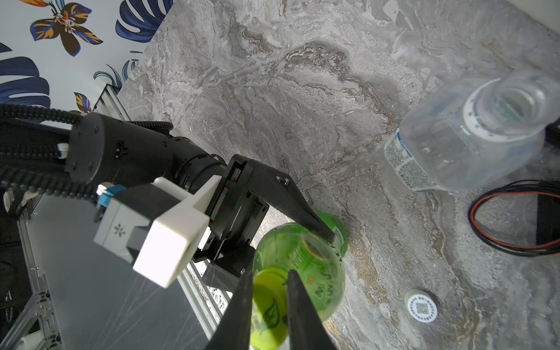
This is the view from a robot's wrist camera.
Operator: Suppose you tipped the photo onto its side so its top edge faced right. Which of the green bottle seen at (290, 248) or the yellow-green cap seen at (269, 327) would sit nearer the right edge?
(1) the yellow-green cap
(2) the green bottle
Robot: (2) the green bottle
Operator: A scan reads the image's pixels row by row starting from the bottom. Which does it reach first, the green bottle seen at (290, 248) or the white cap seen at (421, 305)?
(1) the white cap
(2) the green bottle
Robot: (1) the white cap
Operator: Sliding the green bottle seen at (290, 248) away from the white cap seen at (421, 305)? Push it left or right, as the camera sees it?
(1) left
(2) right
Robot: (1) left
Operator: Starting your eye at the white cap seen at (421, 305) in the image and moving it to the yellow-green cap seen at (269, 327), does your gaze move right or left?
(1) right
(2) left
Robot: (2) left
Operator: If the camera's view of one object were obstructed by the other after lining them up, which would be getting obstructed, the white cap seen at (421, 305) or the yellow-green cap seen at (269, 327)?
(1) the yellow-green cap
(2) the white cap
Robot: (2) the white cap
